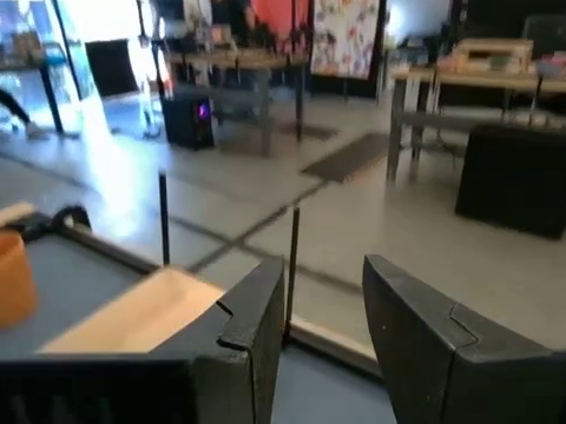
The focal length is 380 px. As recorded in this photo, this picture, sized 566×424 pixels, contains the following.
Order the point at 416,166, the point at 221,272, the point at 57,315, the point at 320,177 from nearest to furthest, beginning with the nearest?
1. the point at 57,315
2. the point at 221,272
3. the point at 320,177
4. the point at 416,166

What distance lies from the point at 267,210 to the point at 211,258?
580mm

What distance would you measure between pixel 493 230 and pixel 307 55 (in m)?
2.028

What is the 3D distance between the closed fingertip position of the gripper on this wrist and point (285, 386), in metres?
0.322

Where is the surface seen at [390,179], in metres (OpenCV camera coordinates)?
(0.820, -0.246, 2.864)

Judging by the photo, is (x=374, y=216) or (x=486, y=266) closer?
(x=486, y=266)

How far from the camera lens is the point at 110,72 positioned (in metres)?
3.227

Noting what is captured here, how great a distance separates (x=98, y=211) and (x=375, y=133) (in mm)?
2610

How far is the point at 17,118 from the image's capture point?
10.335ft

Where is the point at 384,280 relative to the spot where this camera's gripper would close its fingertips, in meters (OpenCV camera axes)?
(0.009, -0.002, -0.021)

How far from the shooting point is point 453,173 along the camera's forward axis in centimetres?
303.5

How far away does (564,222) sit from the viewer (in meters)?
2.142

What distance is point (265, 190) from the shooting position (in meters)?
2.585

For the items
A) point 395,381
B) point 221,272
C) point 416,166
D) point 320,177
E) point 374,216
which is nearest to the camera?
point 395,381

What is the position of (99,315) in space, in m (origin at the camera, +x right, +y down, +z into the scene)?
(-0.193, 0.109, 0.410)

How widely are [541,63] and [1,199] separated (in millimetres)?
3427

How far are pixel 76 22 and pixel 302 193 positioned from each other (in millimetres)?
2454

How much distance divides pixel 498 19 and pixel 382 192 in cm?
191.1

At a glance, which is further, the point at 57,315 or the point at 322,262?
the point at 322,262

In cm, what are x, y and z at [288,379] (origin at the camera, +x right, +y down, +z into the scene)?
(0.6, 17.4, 39.5)

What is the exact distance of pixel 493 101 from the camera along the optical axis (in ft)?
9.355

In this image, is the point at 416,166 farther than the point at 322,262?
Yes

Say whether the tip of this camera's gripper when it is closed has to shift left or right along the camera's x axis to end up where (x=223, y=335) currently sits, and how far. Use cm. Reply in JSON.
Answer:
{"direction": "left", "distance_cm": 2.4}

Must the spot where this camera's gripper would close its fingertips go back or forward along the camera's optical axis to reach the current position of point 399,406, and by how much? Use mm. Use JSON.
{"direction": "back", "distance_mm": 27}

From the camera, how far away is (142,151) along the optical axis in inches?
118.94

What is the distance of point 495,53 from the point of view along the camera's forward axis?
2425 mm

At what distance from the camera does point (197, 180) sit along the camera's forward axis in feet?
8.710
